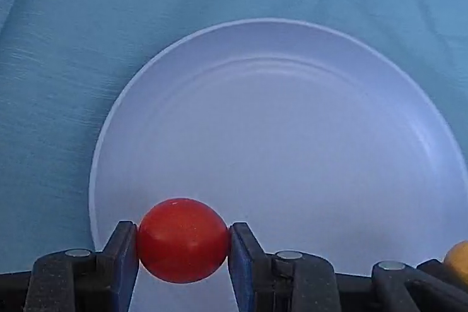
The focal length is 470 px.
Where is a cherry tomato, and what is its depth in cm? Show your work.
Position in the image: (183, 240)
Edge pixels: (182, 198), (182, 283)
Apparent size = 283 − 198 = 85 px
Real size ≈ 2.6 cm
Distance from the camera = focal length × real size / apparent size = 470 × 2.6 / 85 = 14.4 cm
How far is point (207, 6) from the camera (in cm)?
27.7
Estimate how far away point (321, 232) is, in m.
0.22
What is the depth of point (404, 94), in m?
0.24
